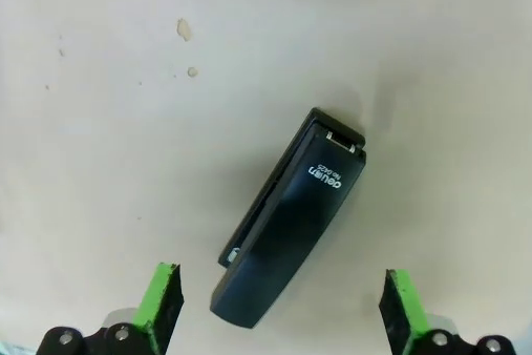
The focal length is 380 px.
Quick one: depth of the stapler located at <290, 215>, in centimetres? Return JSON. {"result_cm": 17.2}
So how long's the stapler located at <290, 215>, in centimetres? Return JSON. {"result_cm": 12.1}
